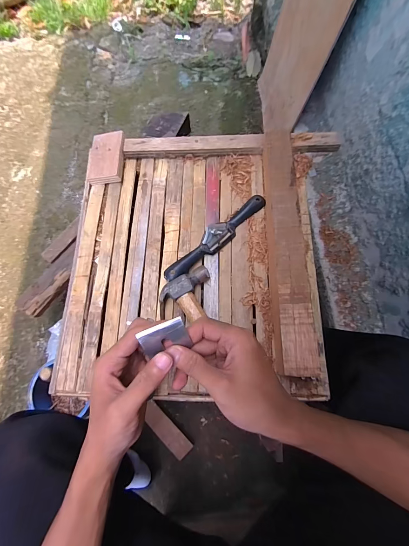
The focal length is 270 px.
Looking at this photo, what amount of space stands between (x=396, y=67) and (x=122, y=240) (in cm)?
59.3

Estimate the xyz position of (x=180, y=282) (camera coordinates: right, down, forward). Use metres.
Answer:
(-0.034, 0.014, 0.384)

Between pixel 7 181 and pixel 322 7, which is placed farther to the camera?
pixel 7 181

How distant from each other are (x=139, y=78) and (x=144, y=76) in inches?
0.90

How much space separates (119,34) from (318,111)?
991mm

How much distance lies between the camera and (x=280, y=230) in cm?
36.9

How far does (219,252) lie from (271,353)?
16.7 centimetres

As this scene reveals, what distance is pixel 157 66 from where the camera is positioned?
115.0cm

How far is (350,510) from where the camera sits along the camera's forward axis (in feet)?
1.123

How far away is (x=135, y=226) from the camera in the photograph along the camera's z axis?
0.443 metres

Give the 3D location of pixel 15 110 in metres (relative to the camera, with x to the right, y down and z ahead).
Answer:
(-0.756, -0.645, 1.091)

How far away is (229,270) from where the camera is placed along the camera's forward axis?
41.6cm

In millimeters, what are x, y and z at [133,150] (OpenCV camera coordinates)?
(-124, -211, 479)

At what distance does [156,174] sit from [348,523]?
22.65 inches

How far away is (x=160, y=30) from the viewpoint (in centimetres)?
123.0

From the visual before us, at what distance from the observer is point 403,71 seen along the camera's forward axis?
513 mm

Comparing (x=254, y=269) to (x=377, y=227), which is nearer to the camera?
(x=254, y=269)

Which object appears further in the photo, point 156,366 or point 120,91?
point 120,91

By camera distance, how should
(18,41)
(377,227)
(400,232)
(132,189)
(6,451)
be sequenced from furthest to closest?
(18,41) → (377,227) → (400,232) → (132,189) → (6,451)

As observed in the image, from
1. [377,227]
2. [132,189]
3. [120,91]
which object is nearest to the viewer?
[132,189]

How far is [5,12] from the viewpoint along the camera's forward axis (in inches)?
50.24

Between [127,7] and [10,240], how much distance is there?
119.6cm

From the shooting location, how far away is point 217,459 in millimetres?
660
